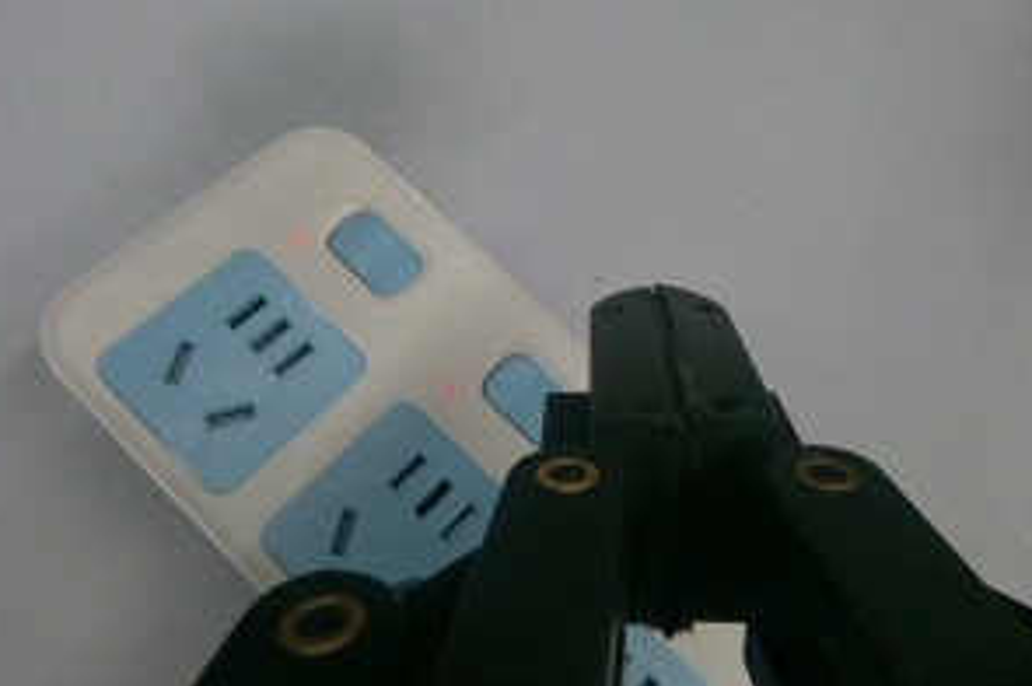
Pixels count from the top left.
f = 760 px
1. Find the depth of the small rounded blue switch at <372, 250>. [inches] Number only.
5.9
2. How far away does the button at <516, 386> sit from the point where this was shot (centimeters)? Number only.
14.3
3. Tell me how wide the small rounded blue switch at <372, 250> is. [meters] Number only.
0.011
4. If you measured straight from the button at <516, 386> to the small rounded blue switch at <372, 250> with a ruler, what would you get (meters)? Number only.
0.039
